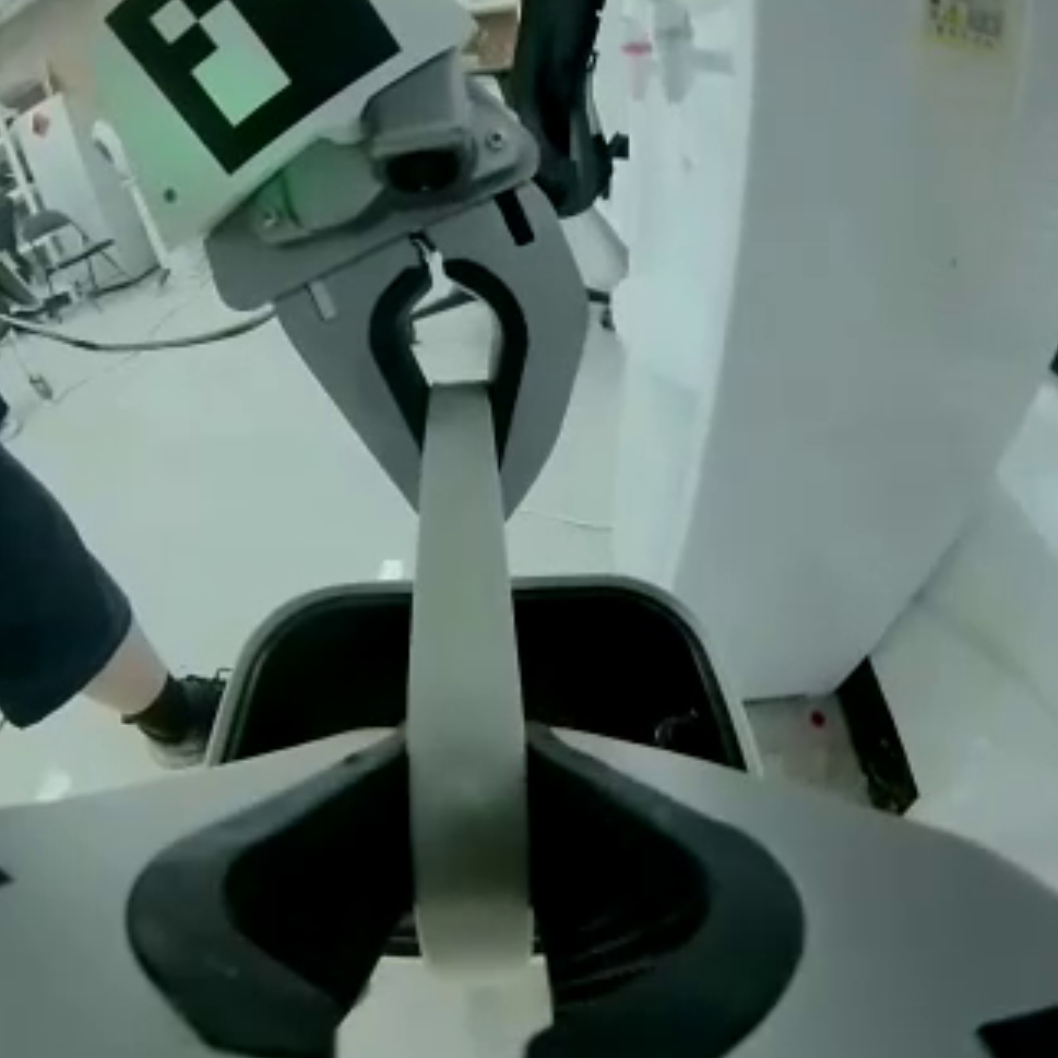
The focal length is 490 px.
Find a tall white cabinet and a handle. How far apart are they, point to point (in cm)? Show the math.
Tall white cabinet: pixel (856, 168), depth: about 18.8 cm
Handle: pixel (466, 594), depth: about 11.6 cm
Difference in the image plane: about 27.3 cm
Depth difference = 18.8 - 11.6 = 7.2 cm
Total distance = sqrt(difference in the image plane^2 + depth difference^2) = sqrt(27.3^2 + 7.2^2) = 28.2 cm
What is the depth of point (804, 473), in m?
0.320
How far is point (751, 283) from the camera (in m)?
0.241
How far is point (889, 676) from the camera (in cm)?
44.7
